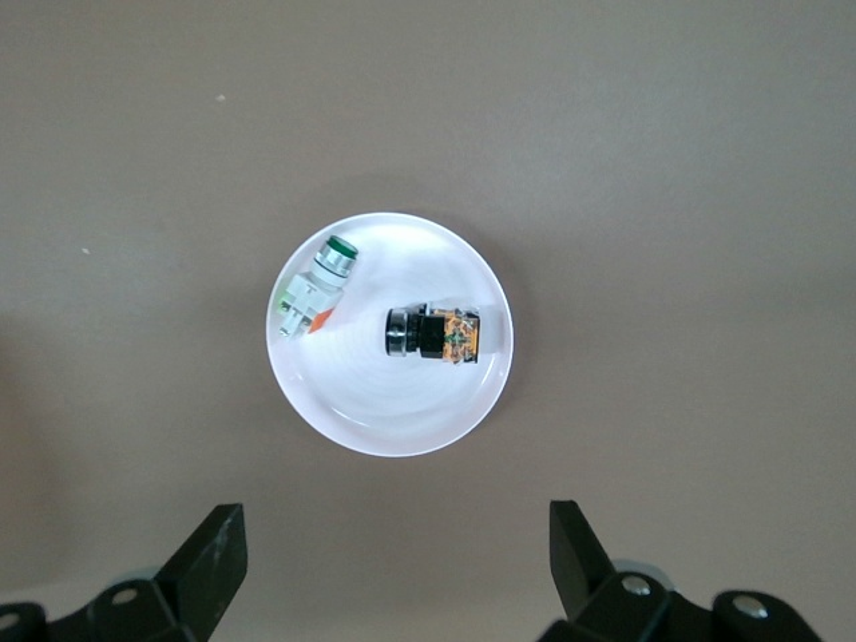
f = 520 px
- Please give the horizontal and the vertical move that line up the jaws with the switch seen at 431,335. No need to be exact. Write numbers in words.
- right: one centimetre and up: three centimetres
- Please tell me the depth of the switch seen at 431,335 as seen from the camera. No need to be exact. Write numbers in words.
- thirty-seven centimetres
